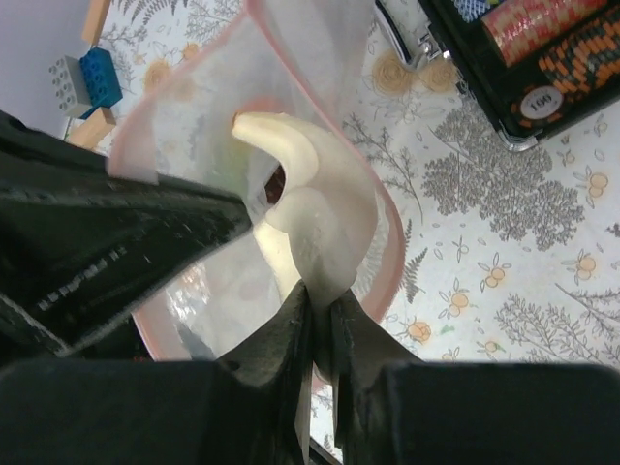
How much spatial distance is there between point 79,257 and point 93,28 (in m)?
0.505

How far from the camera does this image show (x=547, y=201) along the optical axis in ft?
0.993

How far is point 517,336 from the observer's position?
31.6cm

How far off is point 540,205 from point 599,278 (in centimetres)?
6.5

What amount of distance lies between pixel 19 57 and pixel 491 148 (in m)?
0.581

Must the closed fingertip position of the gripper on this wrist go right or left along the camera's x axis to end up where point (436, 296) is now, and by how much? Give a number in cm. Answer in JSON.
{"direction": "right", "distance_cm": 10.1}

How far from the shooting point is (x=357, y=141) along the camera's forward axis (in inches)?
14.60

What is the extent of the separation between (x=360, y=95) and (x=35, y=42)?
0.456 meters

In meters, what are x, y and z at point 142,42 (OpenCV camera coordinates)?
(-0.193, -0.221, 0.492)

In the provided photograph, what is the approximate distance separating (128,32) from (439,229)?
0.429 meters

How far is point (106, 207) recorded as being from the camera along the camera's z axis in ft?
0.454

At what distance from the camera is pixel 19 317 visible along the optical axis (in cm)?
13.4

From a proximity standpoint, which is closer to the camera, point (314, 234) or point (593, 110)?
point (314, 234)

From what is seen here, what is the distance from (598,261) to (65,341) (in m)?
0.324

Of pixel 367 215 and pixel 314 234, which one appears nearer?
pixel 314 234

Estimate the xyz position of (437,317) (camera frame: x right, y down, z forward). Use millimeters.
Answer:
(106, 71, 344)

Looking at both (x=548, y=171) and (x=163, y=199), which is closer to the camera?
(x=163, y=199)

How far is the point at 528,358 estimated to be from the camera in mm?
313

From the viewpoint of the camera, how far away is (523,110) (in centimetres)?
28.9

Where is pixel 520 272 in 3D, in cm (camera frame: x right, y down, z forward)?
(16.1, 3.1, 31.3)

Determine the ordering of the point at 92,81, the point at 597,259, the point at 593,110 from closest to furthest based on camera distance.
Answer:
the point at 593,110
the point at 597,259
the point at 92,81

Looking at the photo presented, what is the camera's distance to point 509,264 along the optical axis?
31.7 cm

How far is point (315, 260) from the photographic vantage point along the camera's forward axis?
0.411 ft

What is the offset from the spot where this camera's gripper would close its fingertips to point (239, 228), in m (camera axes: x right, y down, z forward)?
(-0.032, -0.022, 0.019)

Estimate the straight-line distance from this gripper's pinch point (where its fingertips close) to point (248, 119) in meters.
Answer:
0.069

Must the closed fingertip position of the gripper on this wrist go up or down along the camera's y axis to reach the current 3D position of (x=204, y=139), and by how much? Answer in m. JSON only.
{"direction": "up", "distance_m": 0.055}

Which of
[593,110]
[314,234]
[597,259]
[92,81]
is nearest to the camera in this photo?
[314,234]
